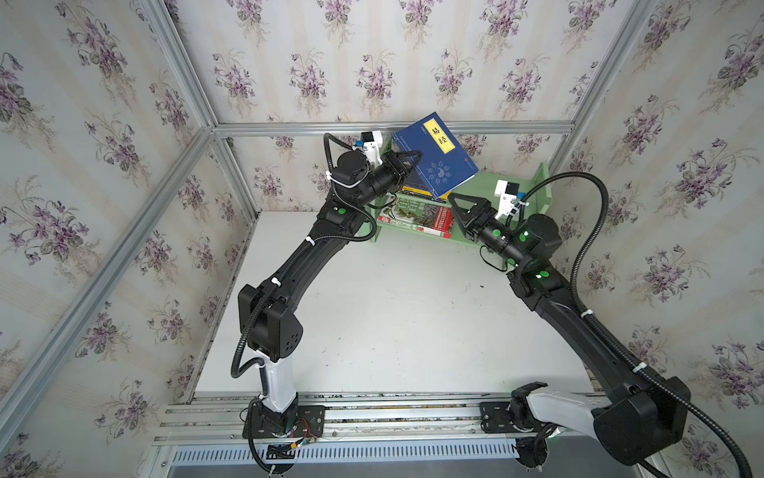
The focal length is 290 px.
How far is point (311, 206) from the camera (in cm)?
124.6
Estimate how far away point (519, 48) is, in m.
0.849
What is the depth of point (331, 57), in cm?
87.1
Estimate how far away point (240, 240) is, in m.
1.178
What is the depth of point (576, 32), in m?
0.809
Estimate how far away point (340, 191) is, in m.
0.584
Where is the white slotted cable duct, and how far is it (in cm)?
(408, 452), 70.7 cm
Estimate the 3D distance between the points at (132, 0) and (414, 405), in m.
1.209
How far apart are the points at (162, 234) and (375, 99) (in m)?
0.744
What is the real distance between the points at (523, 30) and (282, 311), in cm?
95.4
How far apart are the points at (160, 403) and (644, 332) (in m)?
1.264
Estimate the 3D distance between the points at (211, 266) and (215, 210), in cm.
19.4
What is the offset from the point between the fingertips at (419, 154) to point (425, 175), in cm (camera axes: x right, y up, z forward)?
1.4, -5.3, -1.3
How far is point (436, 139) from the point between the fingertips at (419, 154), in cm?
6.1
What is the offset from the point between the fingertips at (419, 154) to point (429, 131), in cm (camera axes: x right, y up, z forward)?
2.8, 6.2, 1.8
